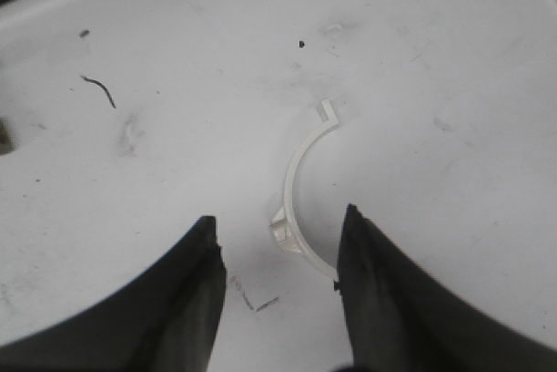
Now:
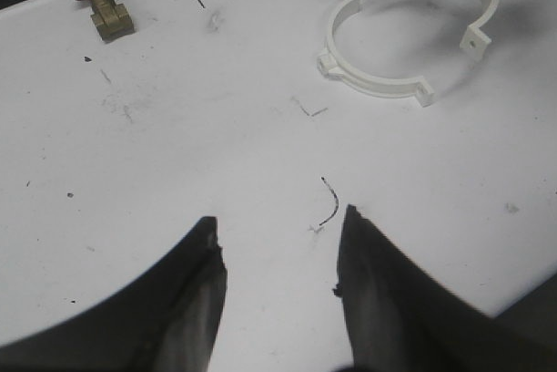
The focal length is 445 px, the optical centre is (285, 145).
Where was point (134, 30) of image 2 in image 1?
[11, 146]
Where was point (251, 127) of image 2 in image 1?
hidden
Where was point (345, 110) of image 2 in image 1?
[301, 305]
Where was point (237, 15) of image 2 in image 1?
[164, 123]
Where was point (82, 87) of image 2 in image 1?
out of view
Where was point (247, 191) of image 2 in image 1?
out of view
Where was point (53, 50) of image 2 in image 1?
out of view
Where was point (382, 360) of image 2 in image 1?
on the gripper
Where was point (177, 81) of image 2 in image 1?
[75, 244]
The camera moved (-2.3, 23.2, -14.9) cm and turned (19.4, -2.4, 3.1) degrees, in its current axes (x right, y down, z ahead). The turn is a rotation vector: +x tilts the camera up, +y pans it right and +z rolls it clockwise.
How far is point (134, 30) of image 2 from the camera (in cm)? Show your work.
In image 1: (11, 146)
Lens distortion: small
With the camera's turn undone = (11, 146) rotated by (-19.4, 2.4, -3.1) degrees = (24, 316)
Parallax in y = 316 - 30 = 286 px
Pixels from centre = 316 - 145 = 171 px
Depth = (focal length * move down - pixels from centre * move ahead) / parallax = (445 * 23.2 - 171 * (-14.9)) / 286 = (10324 - (-2547.9)) / 286 = 12871.9 / 286 = 45.0 cm
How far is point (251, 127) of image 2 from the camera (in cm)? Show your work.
In image 1: hidden, so can't triangulate
Depth: about 39.1 cm
